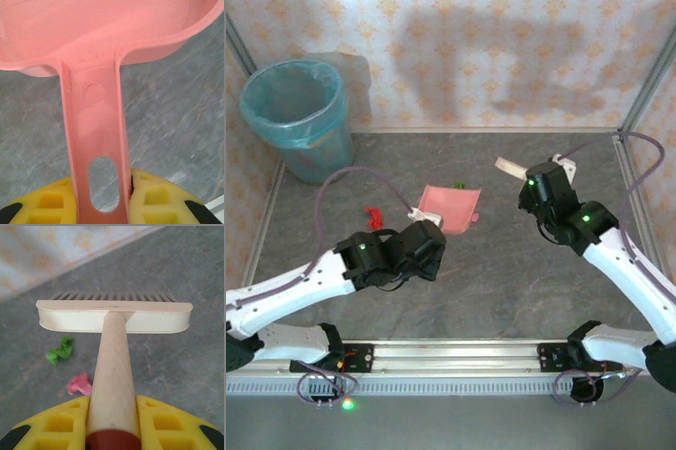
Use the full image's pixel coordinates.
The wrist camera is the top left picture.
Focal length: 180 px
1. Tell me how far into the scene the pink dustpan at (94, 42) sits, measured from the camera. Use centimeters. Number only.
10.8
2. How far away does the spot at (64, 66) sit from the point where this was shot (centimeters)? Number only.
7.4
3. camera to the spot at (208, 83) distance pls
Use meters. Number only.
0.341
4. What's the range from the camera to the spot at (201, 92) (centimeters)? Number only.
33.5
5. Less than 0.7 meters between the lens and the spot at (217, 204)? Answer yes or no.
yes
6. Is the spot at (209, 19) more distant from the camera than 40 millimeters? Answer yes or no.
yes
